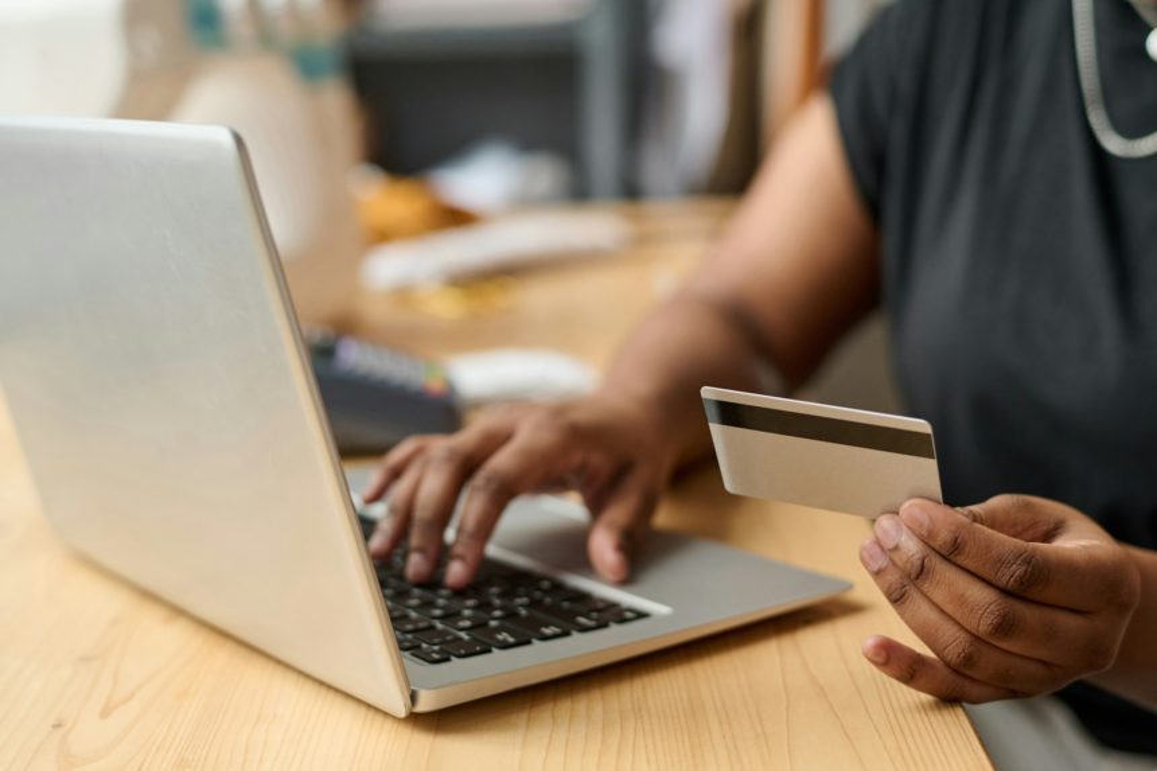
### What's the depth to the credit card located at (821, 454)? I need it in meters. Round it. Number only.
0.71

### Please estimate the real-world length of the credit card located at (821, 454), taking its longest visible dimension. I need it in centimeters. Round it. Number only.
8

